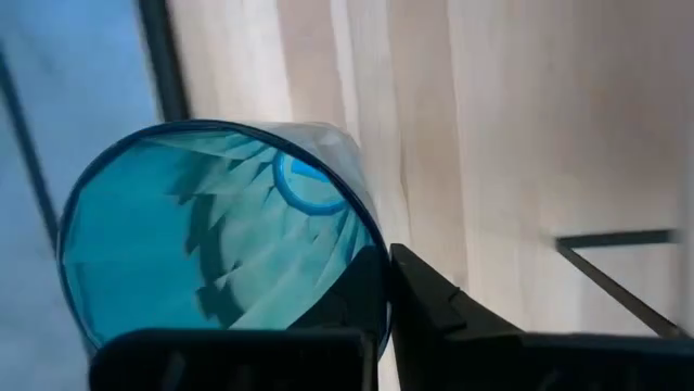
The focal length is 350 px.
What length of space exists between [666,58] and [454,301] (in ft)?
1.024

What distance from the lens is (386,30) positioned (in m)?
0.289

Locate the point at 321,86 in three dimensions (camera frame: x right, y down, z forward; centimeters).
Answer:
(-2.5, -9.9, 30.7)

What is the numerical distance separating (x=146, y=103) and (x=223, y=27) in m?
0.106

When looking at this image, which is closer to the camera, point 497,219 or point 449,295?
point 449,295

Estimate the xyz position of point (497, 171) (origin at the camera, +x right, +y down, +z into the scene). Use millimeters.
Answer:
(124, -24, 295)

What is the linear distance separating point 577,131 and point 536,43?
0.077 meters

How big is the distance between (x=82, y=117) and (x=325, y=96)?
253 mm

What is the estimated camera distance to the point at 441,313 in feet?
0.213

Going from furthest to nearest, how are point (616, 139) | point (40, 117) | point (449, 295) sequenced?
point (40, 117), point (616, 139), point (449, 295)

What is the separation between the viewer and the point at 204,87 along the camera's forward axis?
1.062 feet

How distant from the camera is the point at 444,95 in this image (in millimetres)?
291

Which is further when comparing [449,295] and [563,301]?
[563,301]

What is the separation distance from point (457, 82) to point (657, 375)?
282mm

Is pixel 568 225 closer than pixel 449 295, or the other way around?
pixel 449 295

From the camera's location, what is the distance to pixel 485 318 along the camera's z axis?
0.063 meters

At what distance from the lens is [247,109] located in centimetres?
32.1

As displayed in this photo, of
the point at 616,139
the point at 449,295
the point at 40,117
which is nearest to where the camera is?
the point at 449,295

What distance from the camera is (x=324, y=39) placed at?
0.299 m

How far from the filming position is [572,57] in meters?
0.269

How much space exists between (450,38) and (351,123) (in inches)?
4.13

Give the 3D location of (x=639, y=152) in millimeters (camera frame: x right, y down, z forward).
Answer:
(228, -37, 273)

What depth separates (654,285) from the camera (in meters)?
0.289
